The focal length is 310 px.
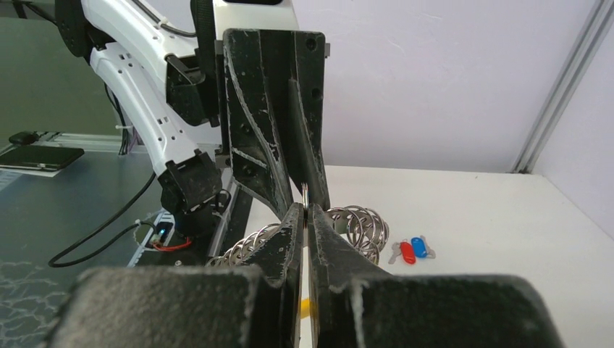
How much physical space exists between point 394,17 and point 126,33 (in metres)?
0.50

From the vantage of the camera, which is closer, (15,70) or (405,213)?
(405,213)

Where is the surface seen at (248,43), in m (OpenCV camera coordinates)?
(-0.037, -0.078, 0.186)

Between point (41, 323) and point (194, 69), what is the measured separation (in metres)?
0.39

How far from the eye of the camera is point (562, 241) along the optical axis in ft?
1.91

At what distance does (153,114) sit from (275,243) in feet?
1.39

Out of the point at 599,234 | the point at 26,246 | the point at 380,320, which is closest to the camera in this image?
the point at 380,320

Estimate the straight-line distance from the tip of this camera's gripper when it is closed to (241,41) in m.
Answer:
0.11

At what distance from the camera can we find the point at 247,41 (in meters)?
0.19

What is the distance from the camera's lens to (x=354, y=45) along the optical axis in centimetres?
66.8

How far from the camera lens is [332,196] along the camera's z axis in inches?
25.96

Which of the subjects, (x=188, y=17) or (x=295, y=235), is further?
(x=188, y=17)

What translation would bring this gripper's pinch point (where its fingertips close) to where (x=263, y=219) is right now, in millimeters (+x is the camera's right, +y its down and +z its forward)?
(-85, 68, 443)

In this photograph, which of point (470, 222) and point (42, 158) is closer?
point (470, 222)

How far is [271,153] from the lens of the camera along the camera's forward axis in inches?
7.01

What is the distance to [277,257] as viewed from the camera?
0.274 ft

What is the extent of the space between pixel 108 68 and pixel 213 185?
21.8 centimetres

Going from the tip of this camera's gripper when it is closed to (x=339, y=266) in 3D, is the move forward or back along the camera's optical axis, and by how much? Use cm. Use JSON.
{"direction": "back", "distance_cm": 7.3}

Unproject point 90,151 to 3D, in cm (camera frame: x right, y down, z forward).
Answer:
(-53.0, -5.4, 74.7)

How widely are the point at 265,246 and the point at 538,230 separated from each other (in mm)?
692

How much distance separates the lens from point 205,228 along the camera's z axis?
0.52 meters

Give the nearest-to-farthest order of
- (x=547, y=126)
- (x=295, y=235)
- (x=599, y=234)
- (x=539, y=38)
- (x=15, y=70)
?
(x=295, y=235) → (x=599, y=234) → (x=539, y=38) → (x=547, y=126) → (x=15, y=70)

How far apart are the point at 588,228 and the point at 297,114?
0.72 meters

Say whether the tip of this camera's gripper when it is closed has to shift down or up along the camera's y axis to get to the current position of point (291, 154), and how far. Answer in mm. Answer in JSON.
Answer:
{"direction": "up", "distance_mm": 30}

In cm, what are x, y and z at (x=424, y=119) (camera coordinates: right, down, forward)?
(28.2, -13.3, 76.4)

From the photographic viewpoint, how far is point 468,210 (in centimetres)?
64.5

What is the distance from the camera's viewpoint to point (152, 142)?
448mm
